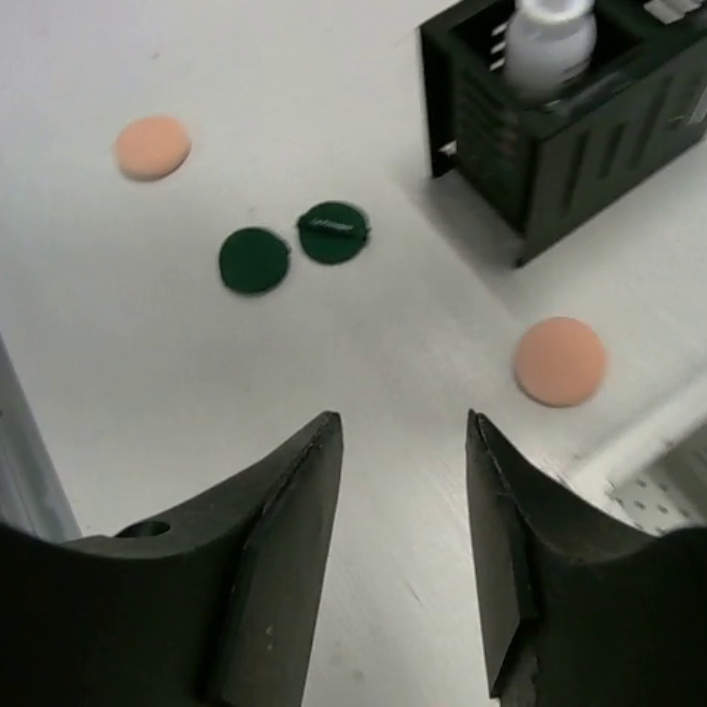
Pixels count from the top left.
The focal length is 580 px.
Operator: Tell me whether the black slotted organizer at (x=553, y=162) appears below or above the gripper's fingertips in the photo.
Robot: above
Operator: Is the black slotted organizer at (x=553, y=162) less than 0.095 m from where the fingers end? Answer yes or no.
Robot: no
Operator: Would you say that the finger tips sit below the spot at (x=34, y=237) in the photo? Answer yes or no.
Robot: yes
